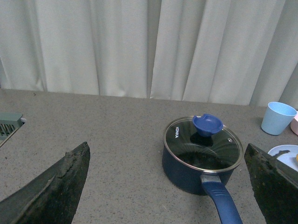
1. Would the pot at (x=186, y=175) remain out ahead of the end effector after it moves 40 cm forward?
No
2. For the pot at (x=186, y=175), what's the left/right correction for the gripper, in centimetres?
6.2 cm right
